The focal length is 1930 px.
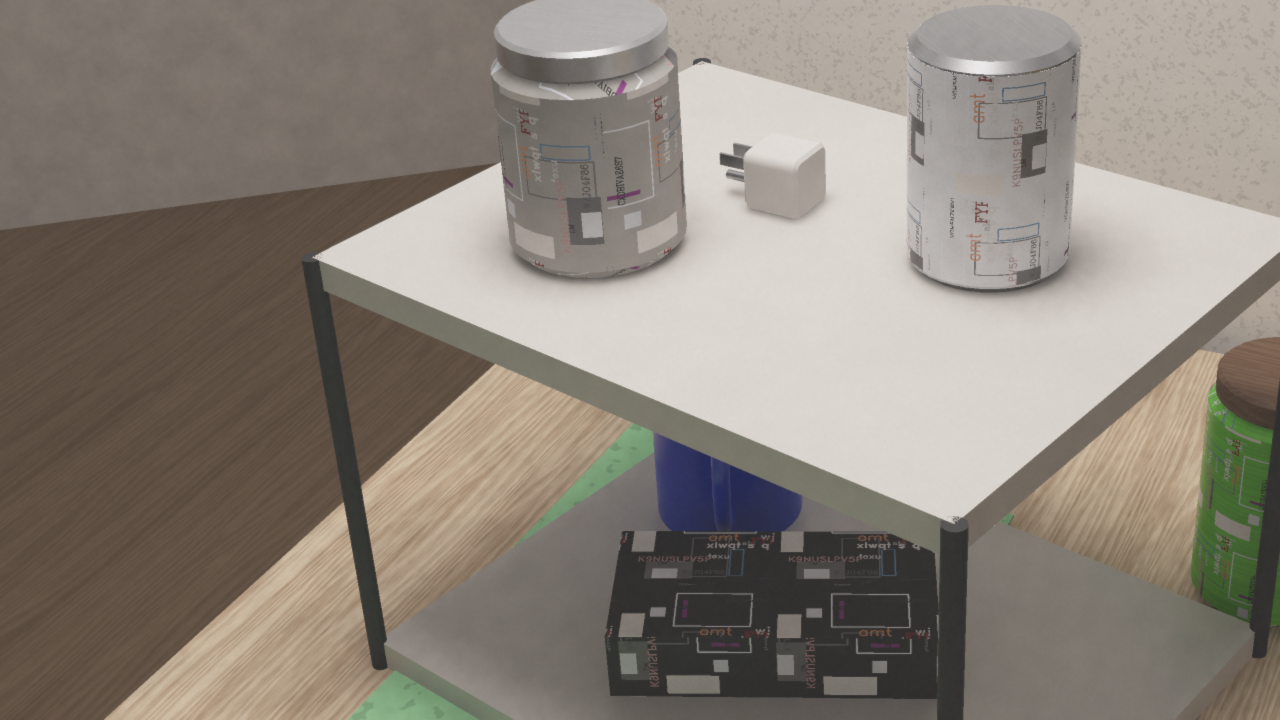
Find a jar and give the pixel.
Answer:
(589, 135)

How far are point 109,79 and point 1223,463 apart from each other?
9.260 feet

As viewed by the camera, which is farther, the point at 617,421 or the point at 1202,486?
the point at 617,421

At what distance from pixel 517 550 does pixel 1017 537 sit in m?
0.286

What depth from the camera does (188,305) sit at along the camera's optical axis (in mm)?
3276

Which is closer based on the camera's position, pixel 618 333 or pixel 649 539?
pixel 618 333

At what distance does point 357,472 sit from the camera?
99.8cm

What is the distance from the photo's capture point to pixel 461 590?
1090 mm

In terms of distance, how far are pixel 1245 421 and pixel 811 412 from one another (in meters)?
0.315

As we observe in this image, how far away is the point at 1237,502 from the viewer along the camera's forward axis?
3.312 feet

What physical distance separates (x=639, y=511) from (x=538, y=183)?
0.322 m

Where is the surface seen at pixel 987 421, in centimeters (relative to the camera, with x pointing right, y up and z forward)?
(13.9, -2.5, 77.3)

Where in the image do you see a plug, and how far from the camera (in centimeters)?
(779,174), 92.5 centimeters

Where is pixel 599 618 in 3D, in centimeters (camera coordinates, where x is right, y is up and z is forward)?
(-2.2, -14.2, 106.0)

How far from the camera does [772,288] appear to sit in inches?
34.60

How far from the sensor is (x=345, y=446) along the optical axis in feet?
3.234

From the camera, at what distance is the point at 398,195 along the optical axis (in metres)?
3.595

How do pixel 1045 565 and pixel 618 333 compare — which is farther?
pixel 1045 565

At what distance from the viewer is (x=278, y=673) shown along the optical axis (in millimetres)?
1064
